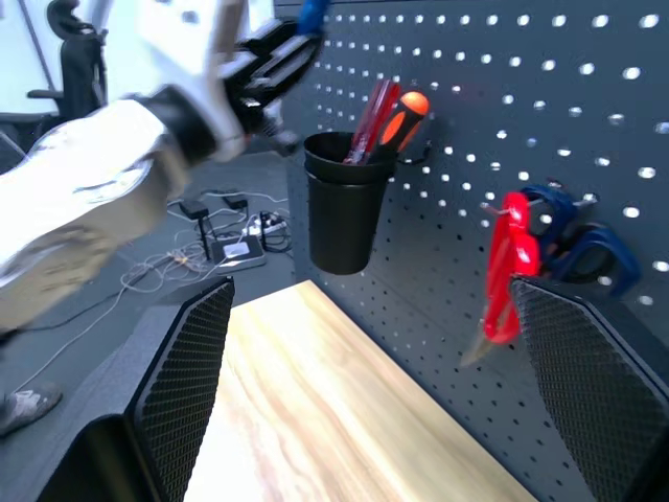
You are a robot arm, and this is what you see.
Operator: Straight-line distance, the orange-handled screwdriver at x=401, y=112 to pixel x=644, y=407, in m? Number only.
Robot: 0.286
Operator: Straight-line distance, pixel x=422, y=439 to pixel x=354, y=319, in m? Number only.
Robot: 0.206
Operator: Straight-line distance, pixel x=406, y=352 to pixel x=555, y=383, in m? Number only.
Robot: 0.426
Operator: Straight-line distance, pixel x=526, y=318 to pixel x=530, y=54, in m? Number only.
Robot: 0.221
Operator: Note to self: check how much farther pixel x=530, y=54 is from the camera than pixel x=644, y=407. Report lengths in m. Number only.
Robot: 0.191
